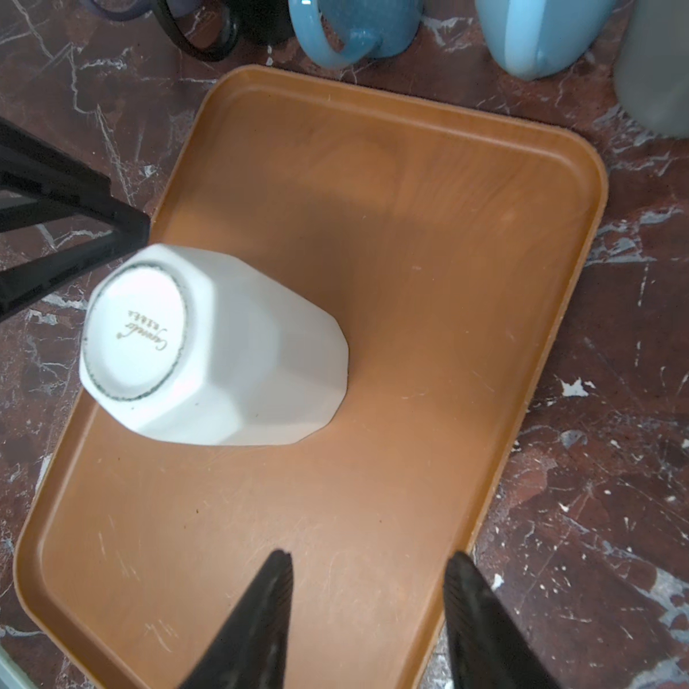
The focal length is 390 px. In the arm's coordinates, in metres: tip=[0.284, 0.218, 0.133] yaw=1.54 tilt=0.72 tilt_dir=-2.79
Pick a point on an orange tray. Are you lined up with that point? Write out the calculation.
Orange tray: at (417, 211)
Spot straight below the gripper: (429, 491)
Error right in the picture ≈ -0.001 m
Error up in the picture ≈ 0.150 m
Picture right, in the arm's axes = (cos(yaw), sin(yaw)) = (cos(1.54), sin(1.54)) = (0.031, 1.000)
Picture up, in the arm's axes = (-sin(yaw), cos(yaw)) = (-1.000, 0.031)
Move = error right * picture right + error up * picture up = -0.001 * (0.031, 1.000) + 0.150 * (-1.000, 0.031) = (-0.150, 0.004) m
Goal = tip + move = (0.284, 0.218) + (-0.150, 0.004) = (0.134, 0.222) m
Length of the move = sqrt((-0.150)^2 + 0.004^2) = 0.150 m
Lined up (within 0.02 m)? 0.150 >= 0.02, so no
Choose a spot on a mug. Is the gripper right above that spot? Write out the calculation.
Mug: at (375, 27)
Spot straight below the gripper: (429, 491)
Error right in the picture ≈ -0.018 m
Error up in the picture ≈ 0.248 m
Picture right, in the arm's axes = (cos(yaw), sin(yaw)) = (cos(1.54), sin(1.54)) = (0.031, 1.000)
Picture up, in the arm's axes = (-sin(yaw), cos(yaw)) = (-1.000, 0.031)
Move = error right * picture right + error up * picture up = -0.018 * (0.031, 1.000) + 0.248 * (-1.000, 0.031) = (-0.249, -0.010) m
Goal = tip + move = (0.284, 0.218) + (-0.249, -0.010) = (0.035, 0.208) m
Length of the move = sqrt((-0.249)^2 + (-0.010)^2) = 0.249 m
Lined up (within 0.02 m)? 0.249 >= 0.02, so no
